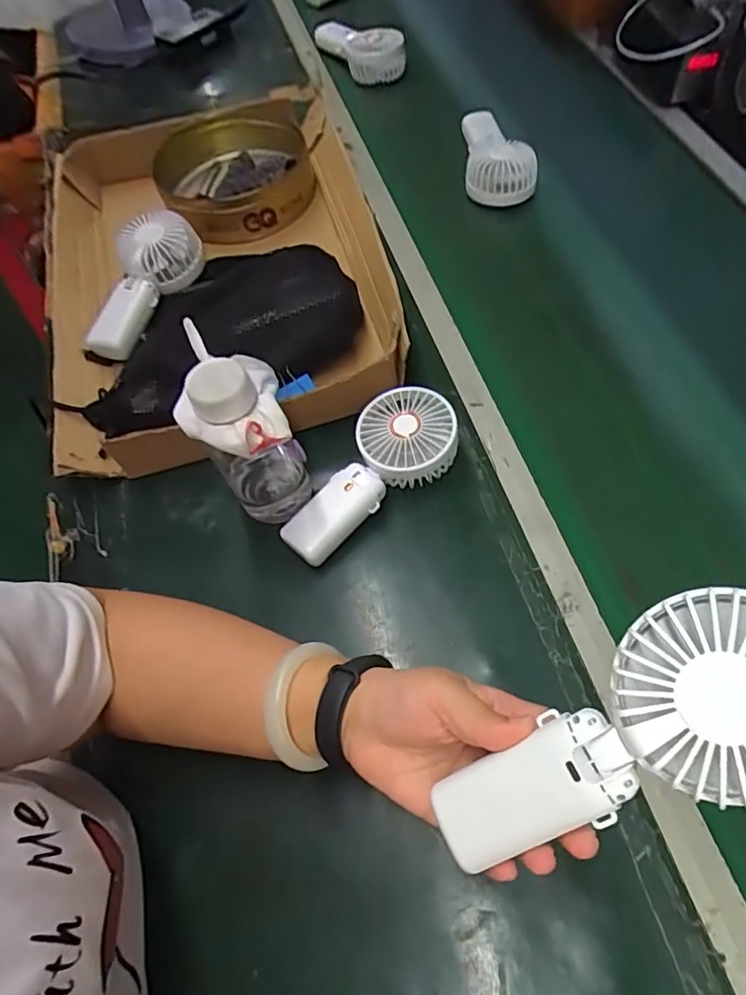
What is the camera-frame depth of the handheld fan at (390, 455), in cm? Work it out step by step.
Edge pixels: (279, 534), (452, 406)
Physical size parallel to the image plane ≈ 19.0 cm
Apparent size = √((452 − 279)² + (534 − 406)²) = 215 px
Focal length ≈ 540 px
Depth = focal length × physical size / apparent size = 540 × 19.0 / 215 = 47.7 cm
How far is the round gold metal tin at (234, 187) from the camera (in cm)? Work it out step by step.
Edge pixels: (153, 178), (316, 178)
Physical size parallel to the image plane ≈ 20.6 cm
Apparent size = 316 − 153 = 163 px
Depth = focal length × physical size / apparent size = 540 × 20.6 / 163 = 68.2 cm
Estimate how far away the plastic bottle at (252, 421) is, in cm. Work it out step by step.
Edge pixels: (183, 324), (313, 491)
Physical size parallel to the image plane ≈ 16.8 cm
Apparent size = √((313 − 183)² + (491 − 324)²) = 212 px
Depth = focal length × physical size / apparent size = 540 × 16.8 / 212 = 42.8 cm
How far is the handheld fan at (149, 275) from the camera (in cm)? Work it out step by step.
Edge pixels: (190, 223), (82, 347)
Physical size parallel to the image plane ≈ 17.8 cm
Apparent size = √((190 − 82)² + (347 − 223)²) = 164 px
Depth = focal length × physical size / apparent size = 540 × 17.8 / 164 = 58.6 cm
